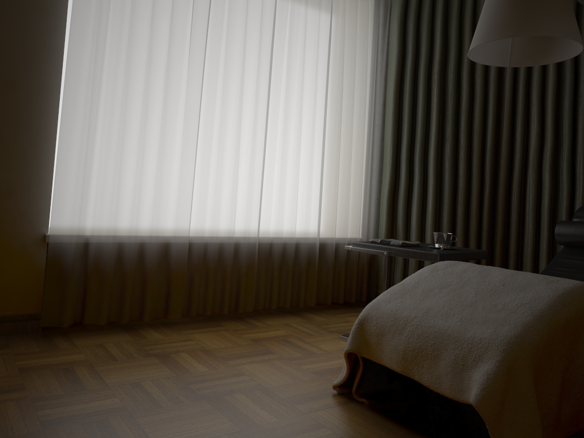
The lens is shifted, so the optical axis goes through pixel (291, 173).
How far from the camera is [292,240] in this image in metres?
3.18

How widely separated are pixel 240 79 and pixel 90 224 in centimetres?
117

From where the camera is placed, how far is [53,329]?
98.8 inches

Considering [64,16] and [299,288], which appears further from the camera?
[299,288]

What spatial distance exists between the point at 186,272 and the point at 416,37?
88.6 inches

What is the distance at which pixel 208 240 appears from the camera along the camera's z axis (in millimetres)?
2883

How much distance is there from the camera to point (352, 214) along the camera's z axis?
3516 millimetres

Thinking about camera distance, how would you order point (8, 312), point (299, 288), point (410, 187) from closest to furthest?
point (8, 312)
point (299, 288)
point (410, 187)

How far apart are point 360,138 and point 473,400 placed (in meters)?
2.35

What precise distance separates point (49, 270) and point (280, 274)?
4.35 feet

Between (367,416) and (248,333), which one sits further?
(248,333)

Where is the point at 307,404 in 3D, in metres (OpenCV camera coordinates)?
(0.06, 0.82, 1.80)

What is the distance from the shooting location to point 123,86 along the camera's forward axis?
8.47ft

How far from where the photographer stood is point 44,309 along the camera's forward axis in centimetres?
239

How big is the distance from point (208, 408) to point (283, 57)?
6.97ft

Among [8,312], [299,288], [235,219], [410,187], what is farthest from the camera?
[410,187]

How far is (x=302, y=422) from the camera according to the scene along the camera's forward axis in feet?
5.39

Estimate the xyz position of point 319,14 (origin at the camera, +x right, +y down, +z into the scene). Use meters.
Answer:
(0.18, -1.05, 3.32)

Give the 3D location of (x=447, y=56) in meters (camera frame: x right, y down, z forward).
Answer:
(1.10, -0.83, 3.56)

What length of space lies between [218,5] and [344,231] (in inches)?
65.2

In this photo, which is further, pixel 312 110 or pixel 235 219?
pixel 312 110

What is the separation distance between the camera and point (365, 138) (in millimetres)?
3599

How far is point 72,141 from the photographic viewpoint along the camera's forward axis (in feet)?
8.08
